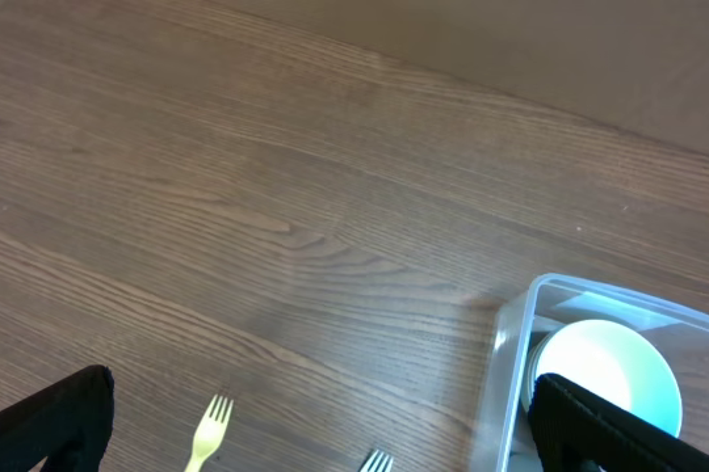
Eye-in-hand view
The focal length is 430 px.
Operator: If the fork @ column 212, row 428 stays put, which way does the container @ column 699, row 342 go to reach it, right or left?
Robot: left
Operator: In the image, to move the fork @ column 212, row 428 to the container @ column 699, row 342, is the direction down or up?
Robot: up
